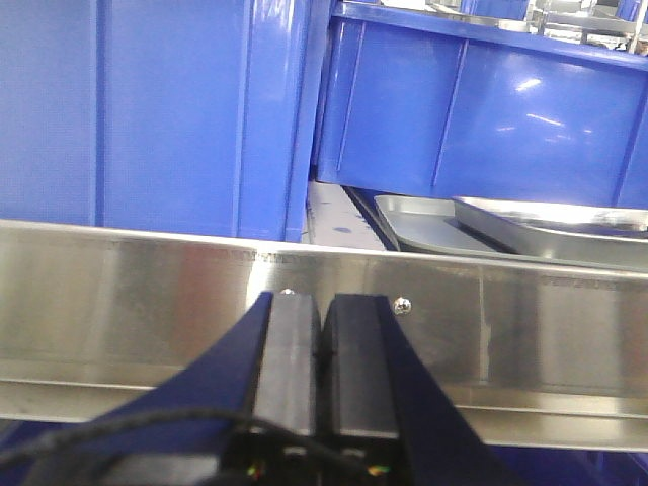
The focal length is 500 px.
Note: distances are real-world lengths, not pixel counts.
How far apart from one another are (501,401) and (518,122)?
34.3cm

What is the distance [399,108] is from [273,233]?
0.915 ft

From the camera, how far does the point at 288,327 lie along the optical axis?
10.4cm

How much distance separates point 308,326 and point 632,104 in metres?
0.545

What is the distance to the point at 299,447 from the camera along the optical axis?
74 mm

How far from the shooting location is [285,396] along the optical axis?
85 mm

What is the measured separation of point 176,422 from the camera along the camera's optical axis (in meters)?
0.066

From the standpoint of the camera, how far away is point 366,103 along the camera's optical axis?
19.82 inches

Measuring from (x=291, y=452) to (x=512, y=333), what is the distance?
205mm

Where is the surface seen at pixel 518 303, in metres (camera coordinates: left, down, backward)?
(-0.103, 0.041, -0.249)

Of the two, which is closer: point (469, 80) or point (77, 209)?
point (77, 209)

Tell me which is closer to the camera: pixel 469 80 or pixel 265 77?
pixel 265 77

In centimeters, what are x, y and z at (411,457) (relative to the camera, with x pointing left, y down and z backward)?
(-1.3, 3.2, -6.7)

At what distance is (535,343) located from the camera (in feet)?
0.827

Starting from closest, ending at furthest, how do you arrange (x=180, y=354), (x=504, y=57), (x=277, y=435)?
(x=277, y=435) → (x=180, y=354) → (x=504, y=57)

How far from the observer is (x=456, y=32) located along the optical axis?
473 mm

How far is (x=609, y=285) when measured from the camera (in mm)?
254
